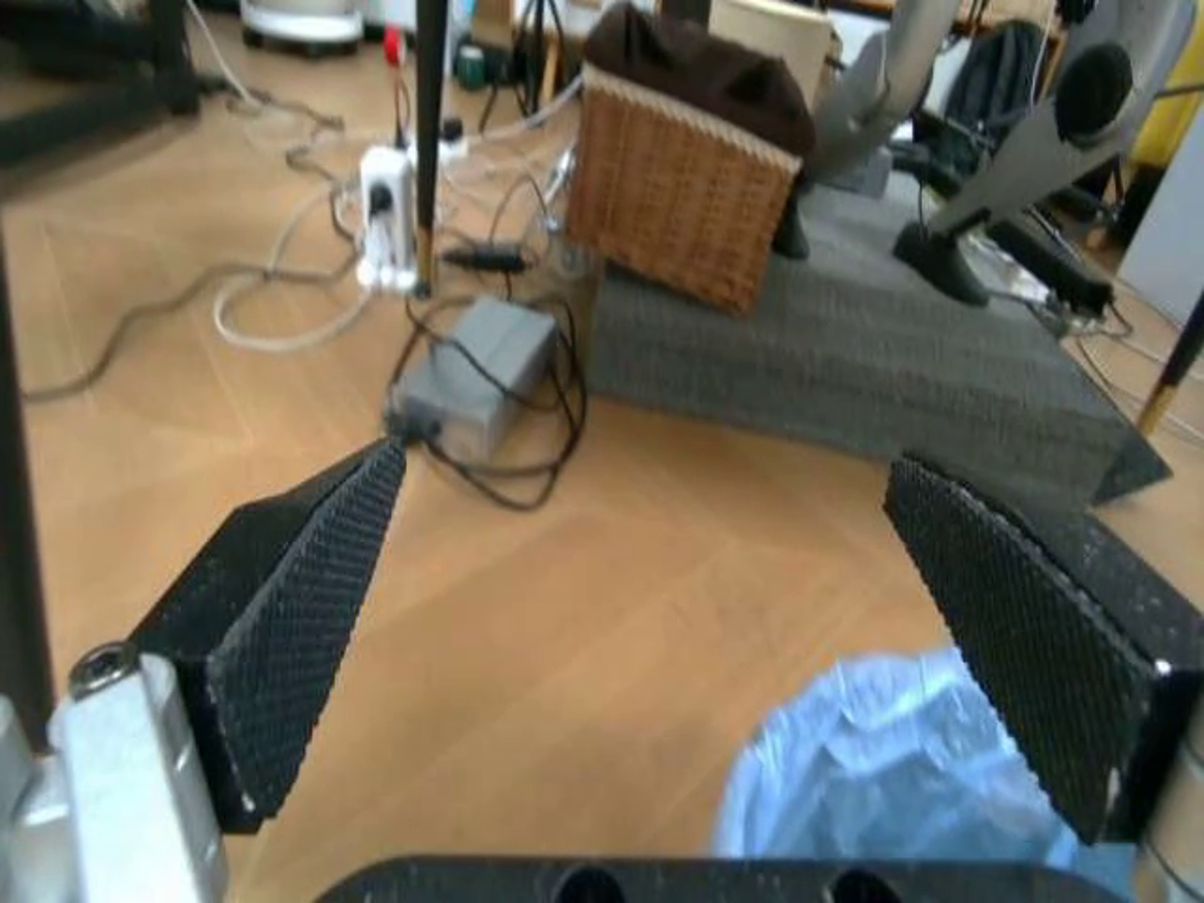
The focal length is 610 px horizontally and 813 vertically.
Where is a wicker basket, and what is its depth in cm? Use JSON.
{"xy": [680, 196], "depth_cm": 81.6}
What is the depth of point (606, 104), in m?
0.776
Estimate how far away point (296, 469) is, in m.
0.712
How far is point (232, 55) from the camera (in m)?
1.924
